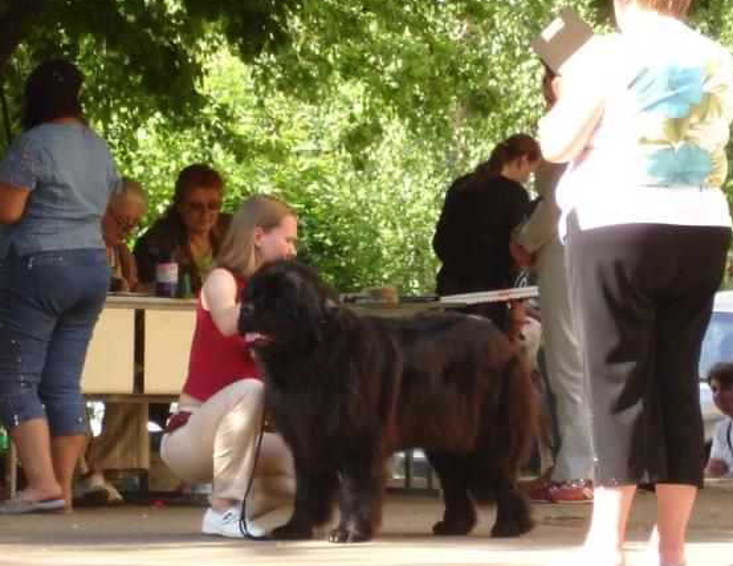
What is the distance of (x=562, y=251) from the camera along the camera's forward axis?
18.0m

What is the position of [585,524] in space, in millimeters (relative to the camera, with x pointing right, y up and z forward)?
(1046, -1154, 15988)

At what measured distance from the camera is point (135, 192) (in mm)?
19695

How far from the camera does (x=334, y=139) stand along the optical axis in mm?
46044

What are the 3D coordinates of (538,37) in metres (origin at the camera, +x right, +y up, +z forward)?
(0.53, 0.76, 10.37)

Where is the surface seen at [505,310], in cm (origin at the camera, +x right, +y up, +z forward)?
(88, -18, 2103)

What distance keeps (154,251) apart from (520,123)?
27.2m

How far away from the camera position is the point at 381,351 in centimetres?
1350

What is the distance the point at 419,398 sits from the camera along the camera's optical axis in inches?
546

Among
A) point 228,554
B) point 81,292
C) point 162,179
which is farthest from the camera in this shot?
point 162,179

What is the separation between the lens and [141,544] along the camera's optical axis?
13.2 meters

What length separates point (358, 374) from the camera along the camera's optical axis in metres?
13.3

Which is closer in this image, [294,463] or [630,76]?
[630,76]

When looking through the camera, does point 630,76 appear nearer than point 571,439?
Yes

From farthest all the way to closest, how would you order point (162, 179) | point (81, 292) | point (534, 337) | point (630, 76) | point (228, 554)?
point (162, 179), point (534, 337), point (81, 292), point (228, 554), point (630, 76)

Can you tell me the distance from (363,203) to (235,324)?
115 ft

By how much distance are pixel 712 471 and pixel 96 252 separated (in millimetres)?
9937

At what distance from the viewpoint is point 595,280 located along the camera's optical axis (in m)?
9.88

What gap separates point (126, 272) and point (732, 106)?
1039 centimetres

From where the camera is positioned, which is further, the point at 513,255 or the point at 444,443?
the point at 513,255

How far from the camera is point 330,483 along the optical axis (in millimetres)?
13656

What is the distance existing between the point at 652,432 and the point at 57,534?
15.8ft

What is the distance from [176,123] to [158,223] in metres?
8.22
